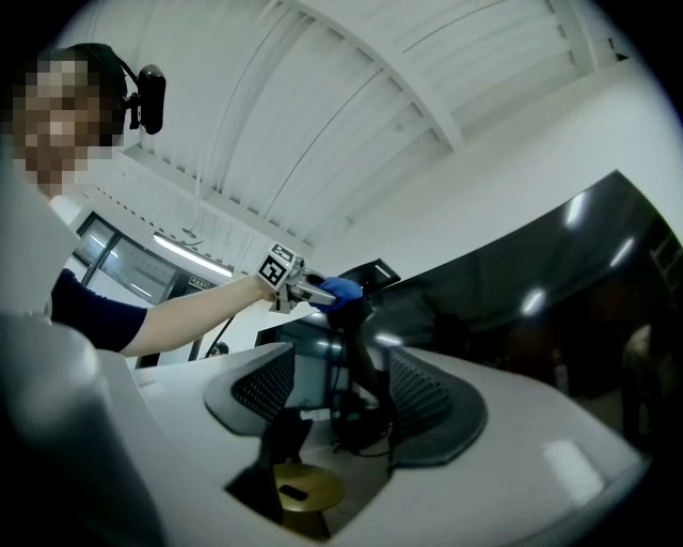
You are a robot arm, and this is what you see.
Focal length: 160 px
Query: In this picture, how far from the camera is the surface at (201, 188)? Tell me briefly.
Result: Looks like 1.216m.
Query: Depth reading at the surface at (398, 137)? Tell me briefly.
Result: Roughly 0.932m from the viewpoint.
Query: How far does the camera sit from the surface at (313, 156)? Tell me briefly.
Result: 1.104m, roughly.
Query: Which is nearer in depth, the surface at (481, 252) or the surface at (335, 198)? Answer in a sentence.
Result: That would be the surface at (481, 252).
